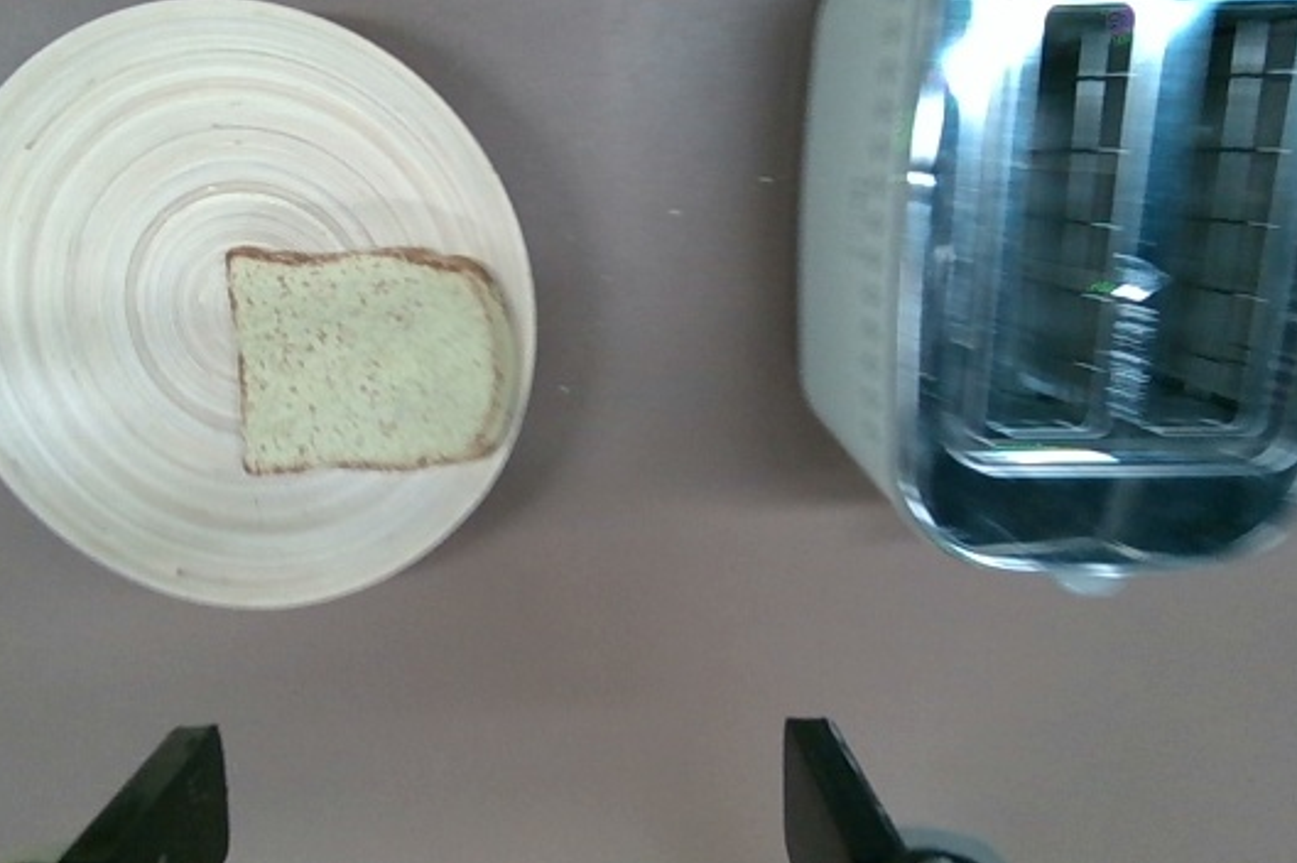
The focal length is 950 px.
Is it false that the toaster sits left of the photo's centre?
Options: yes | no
yes
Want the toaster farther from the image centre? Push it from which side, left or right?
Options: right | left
left
